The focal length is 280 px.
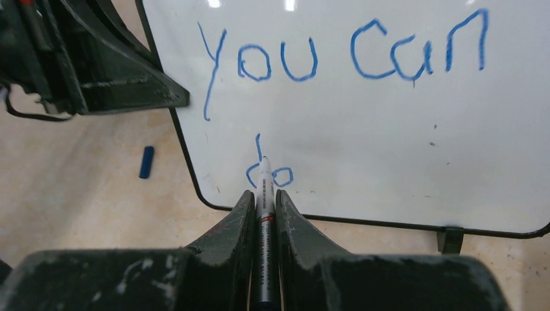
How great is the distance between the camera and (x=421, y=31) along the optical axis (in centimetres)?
17.1

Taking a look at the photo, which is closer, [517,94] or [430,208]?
[517,94]

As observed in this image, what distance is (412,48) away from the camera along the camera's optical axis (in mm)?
177

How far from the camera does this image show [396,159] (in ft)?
0.71

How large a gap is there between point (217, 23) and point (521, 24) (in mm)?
186

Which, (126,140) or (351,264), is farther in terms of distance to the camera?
(126,140)

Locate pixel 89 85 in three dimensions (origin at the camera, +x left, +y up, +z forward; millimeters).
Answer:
(146, 57, 219)

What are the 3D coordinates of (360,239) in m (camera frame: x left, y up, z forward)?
(-0.082, -0.079, 0.270)

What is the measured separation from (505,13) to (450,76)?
0.04 metres

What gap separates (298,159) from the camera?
0.788 feet

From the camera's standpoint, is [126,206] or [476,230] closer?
[476,230]

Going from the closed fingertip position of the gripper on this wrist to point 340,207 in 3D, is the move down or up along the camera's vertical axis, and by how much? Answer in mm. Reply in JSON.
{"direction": "down", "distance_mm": 24}

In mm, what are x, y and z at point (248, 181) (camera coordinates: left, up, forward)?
(25, -23, 266)

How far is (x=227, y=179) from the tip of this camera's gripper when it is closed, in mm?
129

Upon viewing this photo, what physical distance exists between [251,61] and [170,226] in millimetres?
215

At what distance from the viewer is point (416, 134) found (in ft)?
0.67

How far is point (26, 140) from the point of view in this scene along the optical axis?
43.3cm

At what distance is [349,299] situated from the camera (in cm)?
3.1

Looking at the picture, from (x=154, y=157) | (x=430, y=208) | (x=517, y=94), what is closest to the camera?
(x=517, y=94)

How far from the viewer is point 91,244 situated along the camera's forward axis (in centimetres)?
33.5

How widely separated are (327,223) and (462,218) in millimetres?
116

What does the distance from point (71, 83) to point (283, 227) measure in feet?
0.70

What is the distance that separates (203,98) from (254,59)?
0.06 metres

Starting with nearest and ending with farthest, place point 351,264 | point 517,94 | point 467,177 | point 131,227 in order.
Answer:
1. point 351,264
2. point 517,94
3. point 467,177
4. point 131,227

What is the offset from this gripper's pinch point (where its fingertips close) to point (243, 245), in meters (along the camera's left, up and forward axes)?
(0.005, -0.005, -0.069)

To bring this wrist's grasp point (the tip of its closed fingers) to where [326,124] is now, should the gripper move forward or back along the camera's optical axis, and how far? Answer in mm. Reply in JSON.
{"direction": "forward", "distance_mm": 69}

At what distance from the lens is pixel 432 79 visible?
18.3 cm
